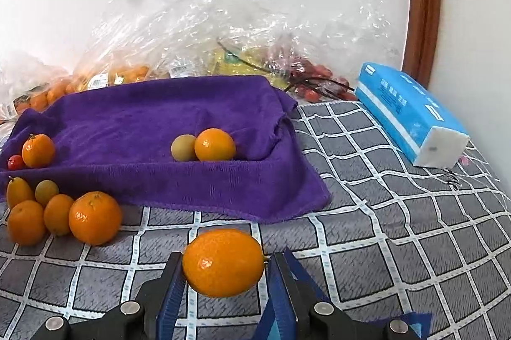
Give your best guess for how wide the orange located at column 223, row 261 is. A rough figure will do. Approximately 4 cm.
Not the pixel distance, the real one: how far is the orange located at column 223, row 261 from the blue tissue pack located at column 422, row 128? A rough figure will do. Around 24 cm, point to point.
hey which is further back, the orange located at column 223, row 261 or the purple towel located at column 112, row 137 The purple towel is further.
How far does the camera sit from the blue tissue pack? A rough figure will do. About 20 cm from the camera.
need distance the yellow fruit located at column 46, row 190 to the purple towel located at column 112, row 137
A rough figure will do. Best guess: 12 cm.
